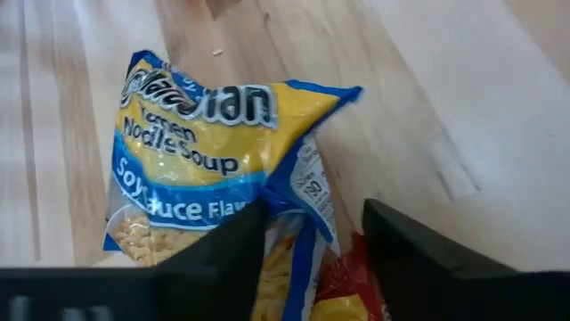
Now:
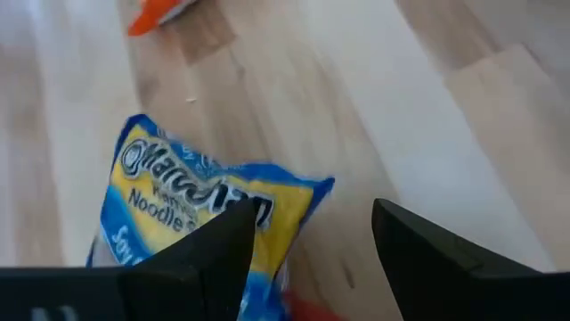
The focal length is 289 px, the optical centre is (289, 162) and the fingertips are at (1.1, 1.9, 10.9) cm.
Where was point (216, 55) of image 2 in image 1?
[241, 4]
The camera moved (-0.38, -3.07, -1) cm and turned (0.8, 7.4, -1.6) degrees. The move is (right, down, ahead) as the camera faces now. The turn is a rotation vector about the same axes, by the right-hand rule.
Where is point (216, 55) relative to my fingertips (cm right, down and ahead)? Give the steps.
Match in image 1: (241, 4)
Lens distortion: small
Without the rotation = (241, 4) rotated by (-0.8, -7.4, 1.6) degrees = (207, 3)
Parallax in y = 3 - 55 = -52 px
Pixels from centre = 3 - 162 = -159 px
Depth = (focal length * move down - pixels from centre * move ahead) / parallax = (289 * (-3.07) - (-159) * (-1)) / (-52) = (-887.23 - 159) / (-52) = -1046.23 / (-52) = 20.1 cm
Right of the camera = (x - centre x) * depth / focal length = (216 - 289) * 20.1 / 289 = -5.1 cm
Down from the camera = (y - centre y) * depth / focal length = (55 - 162) * 20.1 / 289 = -7.4 cm
From the fingertips = (right, down, depth) - fingertips = (-5.1, -7.4, 20.1) - (1.1, 1.9, 10.9) = (-6.2, -9.3, 9.2) cm
Would the fingertips close on that exact spot? no
